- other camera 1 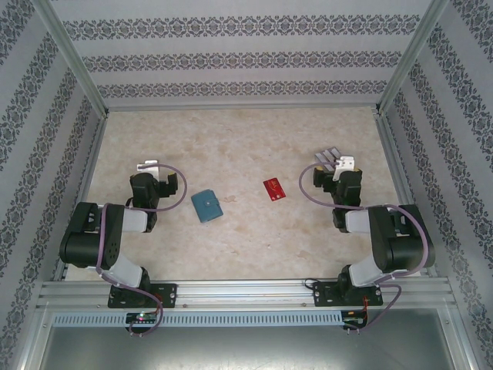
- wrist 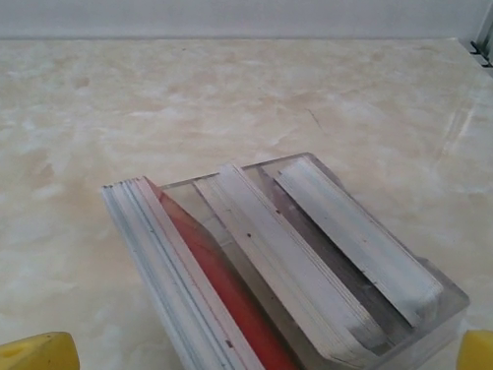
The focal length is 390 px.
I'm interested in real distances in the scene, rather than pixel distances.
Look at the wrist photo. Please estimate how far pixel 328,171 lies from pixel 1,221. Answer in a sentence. In the real scene, pixel 328,171 and pixel 1,221 are separated by 189 millimetres, point to point.
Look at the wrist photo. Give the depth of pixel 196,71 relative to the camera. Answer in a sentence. Pixel 196,71 sits 356 millimetres from the camera.
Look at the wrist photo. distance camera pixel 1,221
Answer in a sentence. Pixel 1,221 is at a depth of 230 millimetres.
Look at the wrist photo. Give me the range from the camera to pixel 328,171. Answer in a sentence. The range from the camera to pixel 328,171 is 188 millimetres.
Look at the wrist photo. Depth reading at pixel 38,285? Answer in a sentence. The camera is separated from pixel 38,285 by 199 millimetres.
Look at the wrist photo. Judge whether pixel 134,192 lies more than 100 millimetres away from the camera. Yes.
